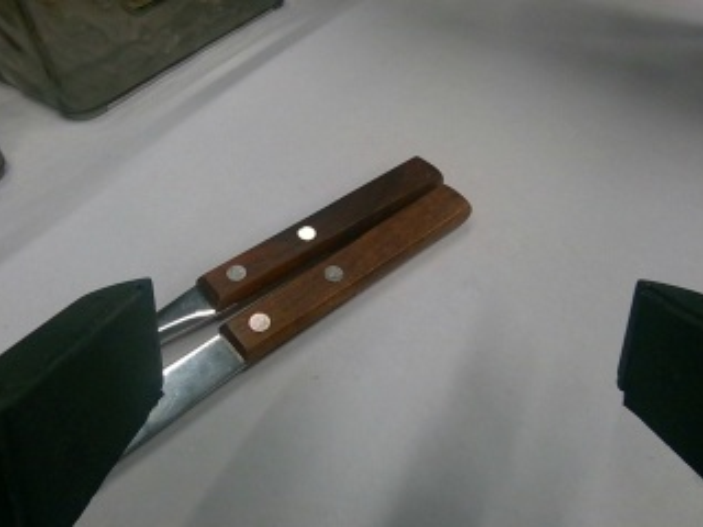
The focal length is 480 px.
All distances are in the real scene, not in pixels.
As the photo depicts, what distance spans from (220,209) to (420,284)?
76 mm

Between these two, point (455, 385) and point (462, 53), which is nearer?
point (455, 385)

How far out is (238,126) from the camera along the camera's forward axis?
0.201 meters

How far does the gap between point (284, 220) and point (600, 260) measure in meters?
0.117

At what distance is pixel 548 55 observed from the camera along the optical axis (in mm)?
270

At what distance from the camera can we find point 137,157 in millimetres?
184

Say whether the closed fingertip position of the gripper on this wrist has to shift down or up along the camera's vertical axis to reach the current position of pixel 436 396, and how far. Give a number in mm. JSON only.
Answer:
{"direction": "down", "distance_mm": 30}

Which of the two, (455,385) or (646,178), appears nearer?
(455,385)

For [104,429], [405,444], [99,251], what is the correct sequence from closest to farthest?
[104,429]
[405,444]
[99,251]

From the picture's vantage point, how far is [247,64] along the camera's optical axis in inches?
9.08

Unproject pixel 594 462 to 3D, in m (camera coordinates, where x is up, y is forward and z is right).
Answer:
(-0.054, 0.130, 0.066)

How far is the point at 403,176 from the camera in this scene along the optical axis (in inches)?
6.94

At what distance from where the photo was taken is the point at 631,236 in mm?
186

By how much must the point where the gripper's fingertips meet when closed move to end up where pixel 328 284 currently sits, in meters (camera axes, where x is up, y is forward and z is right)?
(0.001, 0.031, -0.015)

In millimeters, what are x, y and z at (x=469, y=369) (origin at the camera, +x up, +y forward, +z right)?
(-32, 143, 35)

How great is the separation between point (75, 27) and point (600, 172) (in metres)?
0.217

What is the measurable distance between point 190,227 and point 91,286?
3.7 cm

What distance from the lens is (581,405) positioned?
0.139 meters

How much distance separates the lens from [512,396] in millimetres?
139

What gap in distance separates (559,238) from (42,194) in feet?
0.621

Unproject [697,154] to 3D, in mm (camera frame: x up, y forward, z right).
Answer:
(51, 224, 162)

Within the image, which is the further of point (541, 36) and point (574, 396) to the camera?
point (541, 36)

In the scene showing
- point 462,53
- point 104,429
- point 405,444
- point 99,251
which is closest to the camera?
point 104,429

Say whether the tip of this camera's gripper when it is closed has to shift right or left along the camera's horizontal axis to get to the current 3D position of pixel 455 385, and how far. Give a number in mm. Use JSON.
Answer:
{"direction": "right", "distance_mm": 22}

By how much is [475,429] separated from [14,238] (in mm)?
156

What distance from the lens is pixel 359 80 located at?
23.3cm

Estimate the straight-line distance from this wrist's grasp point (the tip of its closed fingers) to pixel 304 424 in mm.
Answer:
43
